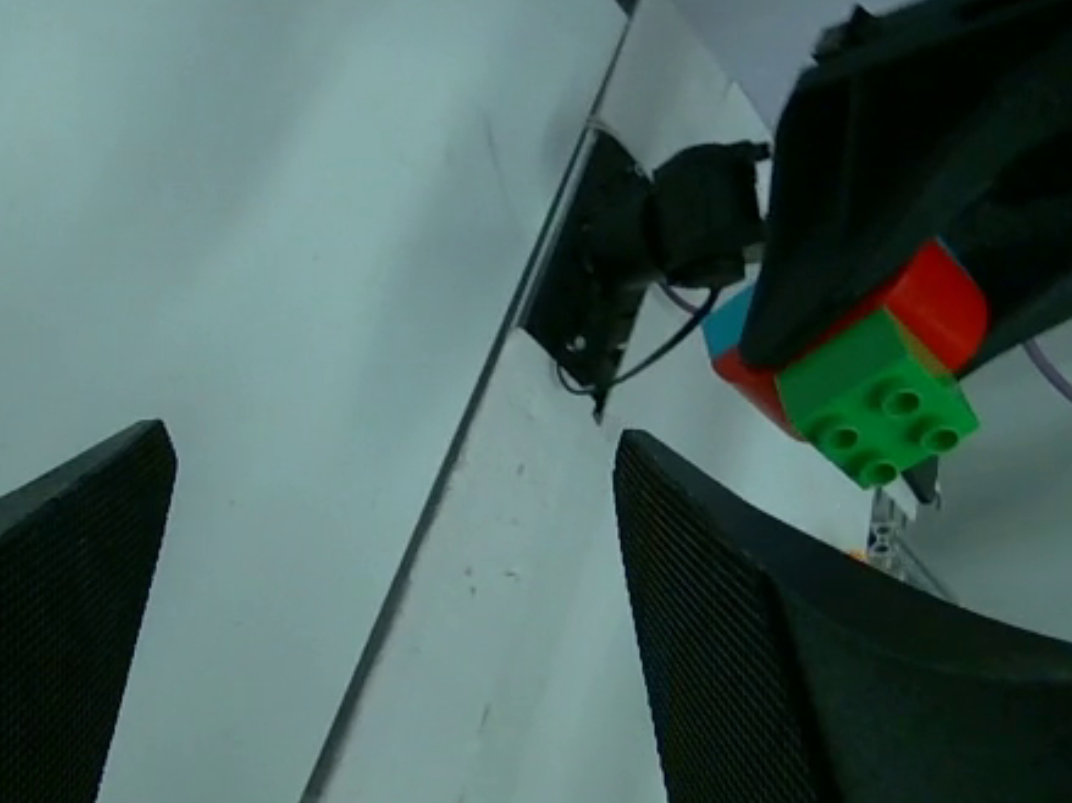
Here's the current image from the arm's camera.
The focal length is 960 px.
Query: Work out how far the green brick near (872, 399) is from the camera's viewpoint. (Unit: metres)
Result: 0.221 m
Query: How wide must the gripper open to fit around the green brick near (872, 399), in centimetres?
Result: 3.3 cm
